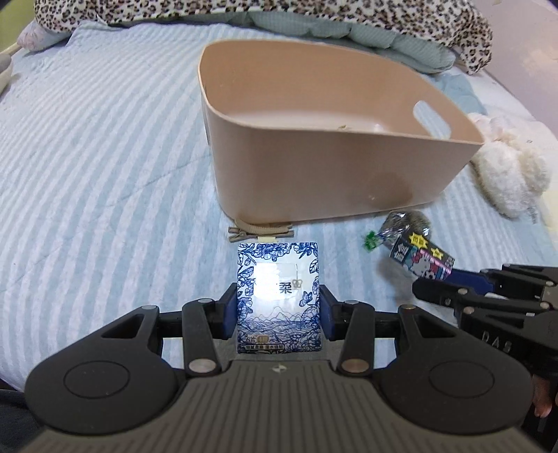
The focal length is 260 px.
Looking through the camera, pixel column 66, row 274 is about 172 mm away.
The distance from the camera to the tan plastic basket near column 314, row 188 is 199 mm.
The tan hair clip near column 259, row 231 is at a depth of 228 mm.
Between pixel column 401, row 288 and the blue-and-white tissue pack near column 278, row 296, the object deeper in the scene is pixel column 401, row 288.
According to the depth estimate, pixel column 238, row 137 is 148 mm from the camera.
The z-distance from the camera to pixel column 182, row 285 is 195 mm.
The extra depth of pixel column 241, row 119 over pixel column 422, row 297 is 151 mm.
